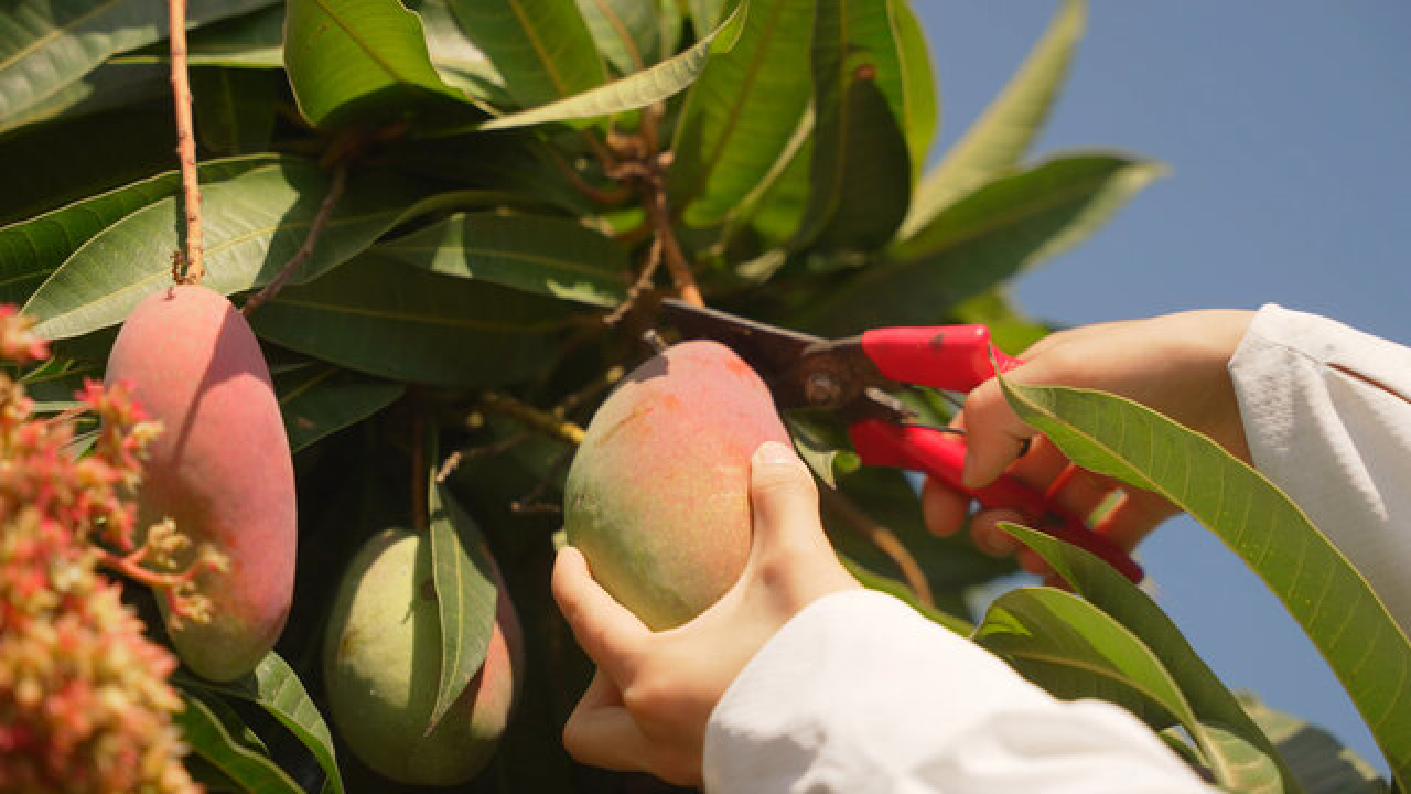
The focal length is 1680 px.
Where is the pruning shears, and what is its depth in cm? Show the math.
Pixel: (887, 415)
Edge pixels: (666, 301), (1138, 565)
Size in pixels = sqrt((1138 - 666)**2 + (565 - 301)**2) = 541 px
Physical size ~ 20.0 cm
Distance = focal length * physical size / size in pixels = 1680 * 20.0 / 541 = 62.1 cm
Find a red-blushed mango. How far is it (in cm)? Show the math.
Pixel: (217, 468)
Edge pixels: (181, 287), (252, 667)
Size in pixels = sqrt((252 - 181)**2 + (667 - 287)**2) = 387 px
Physical size ~ 11.0 cm
Distance = focal length * physical size / size in pixels = 1680 * 11.0 / 387 = 47.8 cm
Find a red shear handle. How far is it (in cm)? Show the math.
Pixel: (993, 495)
Edge pixels: (856, 422), (1140, 567)
Size in pixels = sqrt((1140 - 856)**2 + (567 - 422)**2) = 319 px
Physical size ~ 12.1 cm
Distance = focal length * physical size / size in pixels = 1680 * 12.1 / 319 = 63.7 cm
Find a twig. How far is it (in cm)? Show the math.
Pixel: (307, 243)
Edge pixels: (248, 316), (347, 166)
Size in pixels = sqrt((347 - 248)**2 + (316 - 166)**2) = 180 px
Physical size ~ 6.5 cm
Distance = focal length * physical size / size in pixels = 1680 * 6.5 / 180 = 60.7 cm
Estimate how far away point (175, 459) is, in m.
0.469
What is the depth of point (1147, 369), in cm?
59.3
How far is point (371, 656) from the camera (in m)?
0.563
